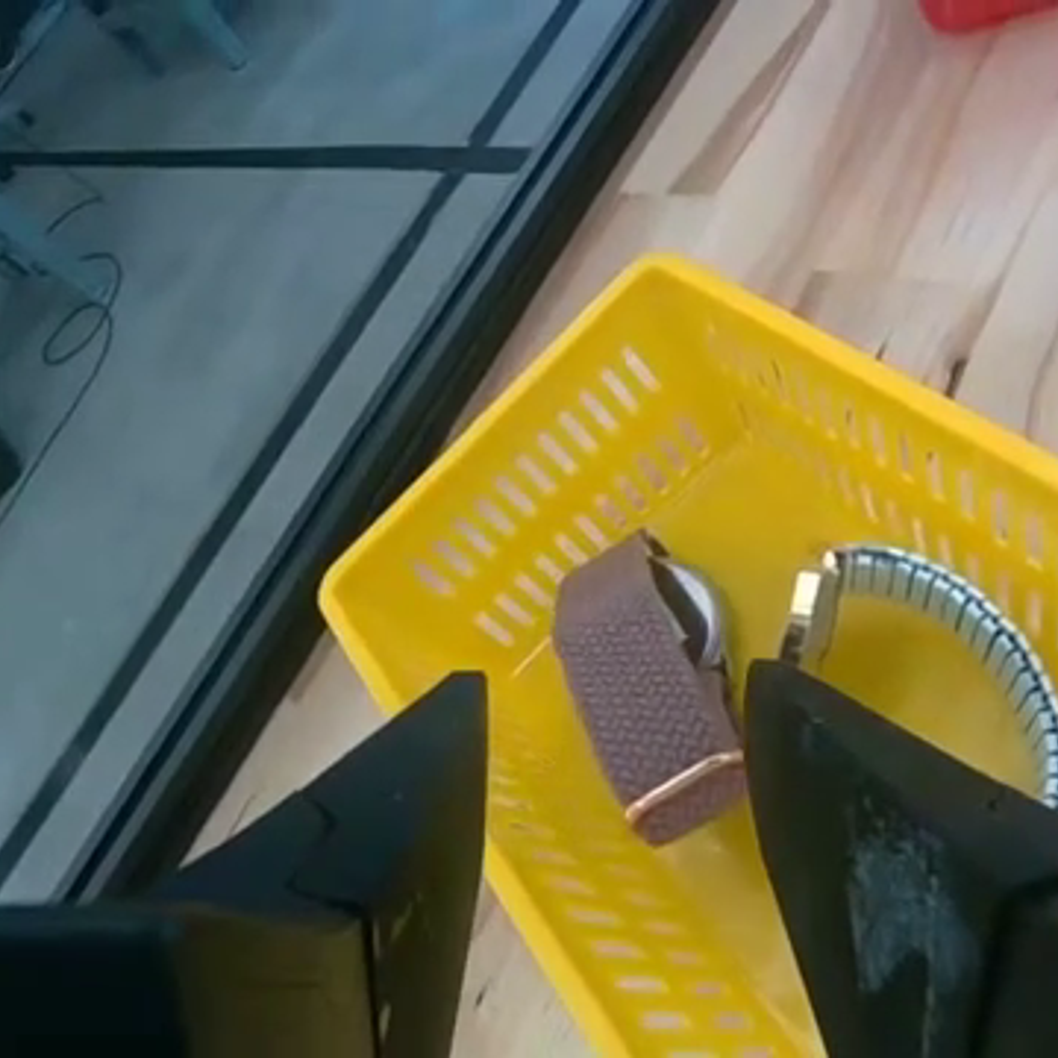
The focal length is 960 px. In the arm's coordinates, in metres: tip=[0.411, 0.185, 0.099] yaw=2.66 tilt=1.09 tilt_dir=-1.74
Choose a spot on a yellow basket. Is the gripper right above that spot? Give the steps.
Yellow basket: at (697, 424)
Where the gripper would land: (869, 924)
Error right in the image ≈ -0.012 m
Error up in the image ≈ 0.117 m
Image right, in the arm's axes = (cos(yaw), sin(yaw)) = (cos(2.66), sin(2.66)) = (-0.886, 0.463)
Image up, in the arm's axes = (-sin(yaw), cos(yaw)) = (-0.463, -0.886)
Move = error right × image right + error up × image up = -0.012 × (-0.886, 0.463) + 0.117 × (-0.463, -0.886) = (-0.044, -0.109) m
Goal = tip + move = (0.411, 0.185) + (-0.044, -0.109) = (0.367, 0.076) m
Distance to move = √((-0.044)² + (-0.109)²) = 0.118 m
Lined up (within 0.02 m)? 0.118 ≥ 0.02, so no
